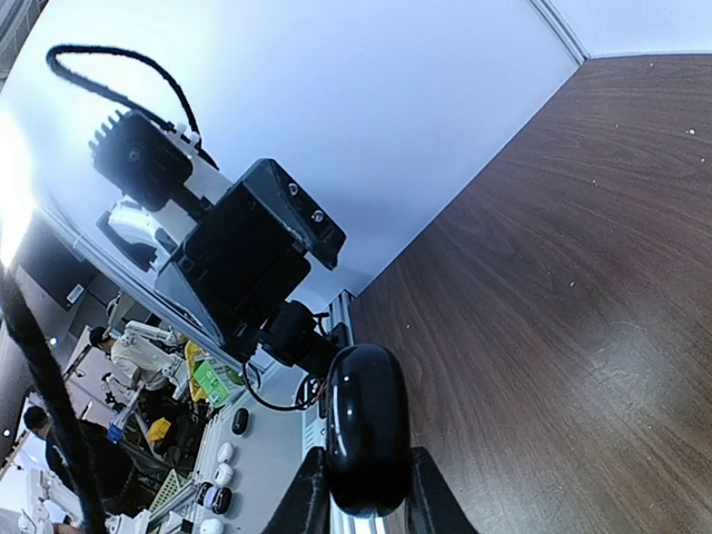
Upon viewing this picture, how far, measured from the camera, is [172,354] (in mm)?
1307

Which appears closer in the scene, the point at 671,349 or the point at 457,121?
the point at 671,349

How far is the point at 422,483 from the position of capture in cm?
7.2

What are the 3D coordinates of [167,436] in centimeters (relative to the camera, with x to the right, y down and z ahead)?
(-159.9, 141.6, 260.8)

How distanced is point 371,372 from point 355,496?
1.19 inches

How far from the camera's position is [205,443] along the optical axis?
853mm

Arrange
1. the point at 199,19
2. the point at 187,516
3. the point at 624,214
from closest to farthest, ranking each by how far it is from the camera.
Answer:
1. the point at 624,214
2. the point at 199,19
3. the point at 187,516

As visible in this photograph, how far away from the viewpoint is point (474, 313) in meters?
0.432

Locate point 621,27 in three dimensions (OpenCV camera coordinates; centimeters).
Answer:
(45.6, -41.7, 46.0)

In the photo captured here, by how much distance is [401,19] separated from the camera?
59.0cm

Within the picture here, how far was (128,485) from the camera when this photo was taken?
1988 mm

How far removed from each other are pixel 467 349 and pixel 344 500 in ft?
1.139

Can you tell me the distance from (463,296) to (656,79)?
0.439 meters

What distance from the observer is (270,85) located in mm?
614

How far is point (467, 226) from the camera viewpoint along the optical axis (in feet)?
1.868

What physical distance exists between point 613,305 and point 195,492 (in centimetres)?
85.1

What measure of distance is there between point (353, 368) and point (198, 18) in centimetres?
72.5

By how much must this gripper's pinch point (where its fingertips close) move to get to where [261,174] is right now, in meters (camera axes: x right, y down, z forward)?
(-0.052, -0.101, 0.092)

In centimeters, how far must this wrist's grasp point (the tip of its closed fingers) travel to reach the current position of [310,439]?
47.1

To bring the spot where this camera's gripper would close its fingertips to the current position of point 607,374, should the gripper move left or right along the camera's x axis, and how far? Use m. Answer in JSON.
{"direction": "right", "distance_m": 0.194}

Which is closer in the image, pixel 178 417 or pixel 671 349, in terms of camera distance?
pixel 671 349

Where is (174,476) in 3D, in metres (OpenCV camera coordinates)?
(-0.610, 0.690, 0.991)

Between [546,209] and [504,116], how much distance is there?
0.330 metres

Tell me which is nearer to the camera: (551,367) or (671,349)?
(671,349)

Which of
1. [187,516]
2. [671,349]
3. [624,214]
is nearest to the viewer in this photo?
[671,349]

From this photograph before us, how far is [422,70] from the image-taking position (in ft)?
2.072

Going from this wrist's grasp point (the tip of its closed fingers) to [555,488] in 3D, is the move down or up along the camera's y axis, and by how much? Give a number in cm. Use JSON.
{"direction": "down", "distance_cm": 11.1}
